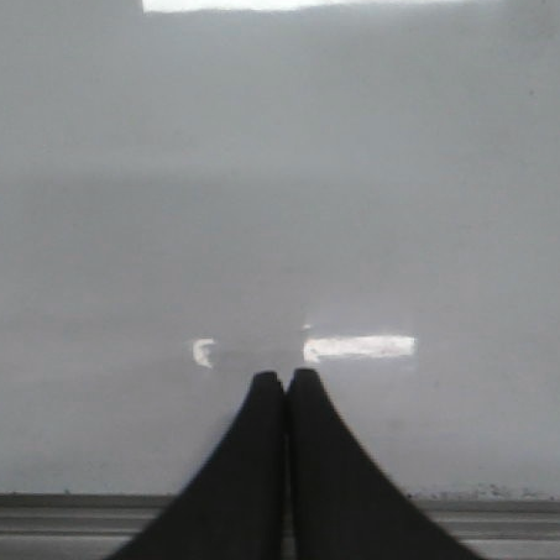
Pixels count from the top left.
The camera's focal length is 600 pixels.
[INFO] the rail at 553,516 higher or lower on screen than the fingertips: Lower.
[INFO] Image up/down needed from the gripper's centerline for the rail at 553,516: Down.
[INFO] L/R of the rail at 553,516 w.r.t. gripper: Right.
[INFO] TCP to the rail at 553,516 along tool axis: 17 mm.
